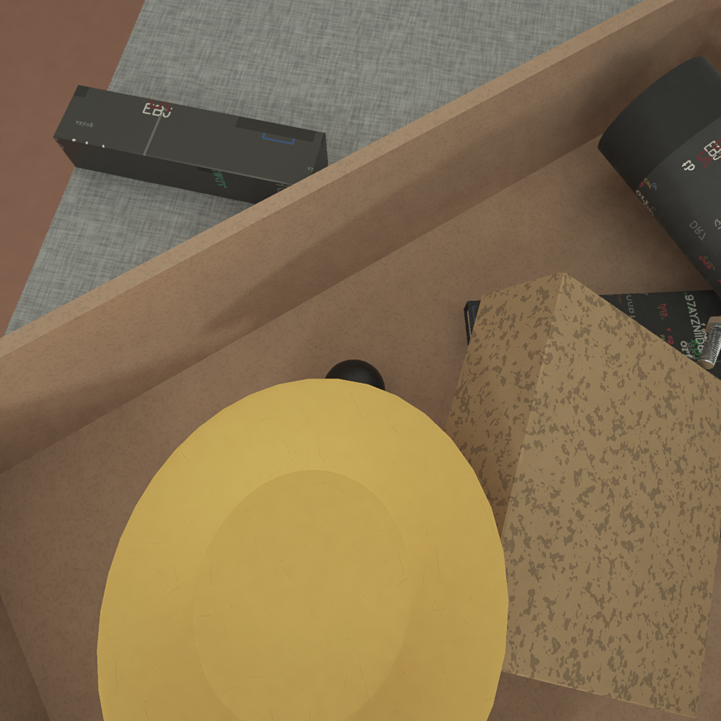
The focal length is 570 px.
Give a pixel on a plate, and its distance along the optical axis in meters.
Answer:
(307, 570), 0.245 meters

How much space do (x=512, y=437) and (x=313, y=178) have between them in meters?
0.163

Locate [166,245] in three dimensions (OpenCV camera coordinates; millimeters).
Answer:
(-142, -84, 418)

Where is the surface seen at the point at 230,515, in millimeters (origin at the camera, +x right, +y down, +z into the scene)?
(-62, 74, 273)

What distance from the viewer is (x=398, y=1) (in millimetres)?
490

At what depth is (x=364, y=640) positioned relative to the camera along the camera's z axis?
223 millimetres

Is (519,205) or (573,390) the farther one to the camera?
(519,205)

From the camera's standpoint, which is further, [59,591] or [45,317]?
[59,591]

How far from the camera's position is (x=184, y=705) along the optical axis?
235mm

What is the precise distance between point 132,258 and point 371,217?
0.185 metres

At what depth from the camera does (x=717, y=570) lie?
34.5 centimetres

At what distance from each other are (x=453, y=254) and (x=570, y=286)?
0.537 feet

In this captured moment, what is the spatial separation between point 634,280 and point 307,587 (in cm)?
31.1

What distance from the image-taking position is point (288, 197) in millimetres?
291

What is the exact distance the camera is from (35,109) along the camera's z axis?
1.325 m

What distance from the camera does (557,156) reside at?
1.420 feet

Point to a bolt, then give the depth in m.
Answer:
[711,344], 0.301 m

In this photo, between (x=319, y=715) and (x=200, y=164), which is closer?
(x=319, y=715)

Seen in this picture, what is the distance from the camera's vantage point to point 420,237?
416 mm
